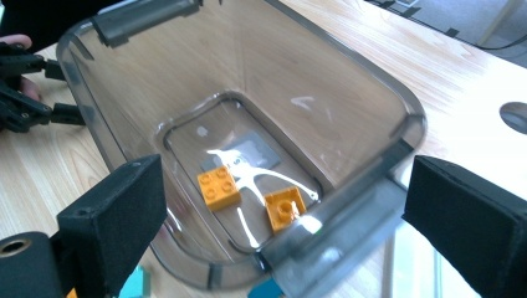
The glossy orange plastic brick located at (220, 193) is how far from the camera? 245 millimeters
The glossy orange plastic brick located at (220, 193) width? 30 millimeters
